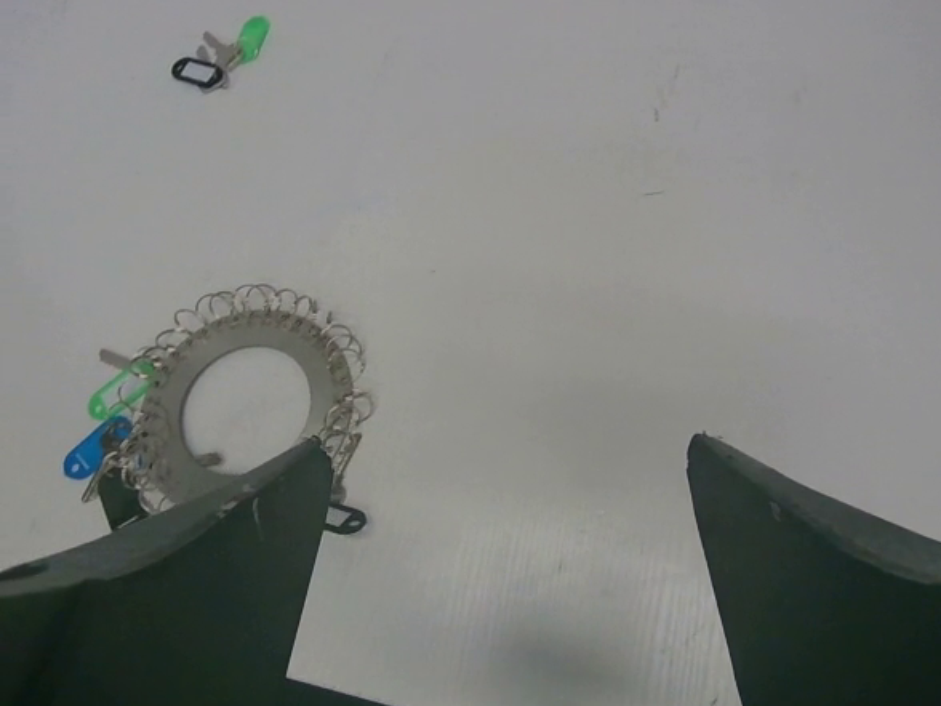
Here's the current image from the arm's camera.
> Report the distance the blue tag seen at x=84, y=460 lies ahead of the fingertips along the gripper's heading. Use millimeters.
Moving straight along its axis, the tool tip reaches the level of the blue tag seen at x=84, y=460 after 127 mm.
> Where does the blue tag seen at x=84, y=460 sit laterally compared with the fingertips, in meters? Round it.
The sideways correction needed to align the end effector with the blue tag seen at x=84, y=460 is 0.27 m left.
